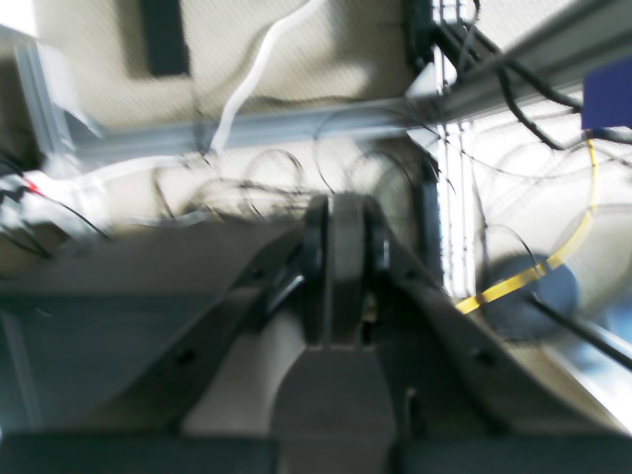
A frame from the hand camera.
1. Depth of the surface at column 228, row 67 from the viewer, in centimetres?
41.9 cm
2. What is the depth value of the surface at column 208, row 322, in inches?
2.8 in
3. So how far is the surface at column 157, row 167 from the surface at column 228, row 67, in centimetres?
14.9 cm
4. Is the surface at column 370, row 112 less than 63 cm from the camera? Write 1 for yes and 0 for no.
1
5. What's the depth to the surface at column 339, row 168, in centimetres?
42.7 cm
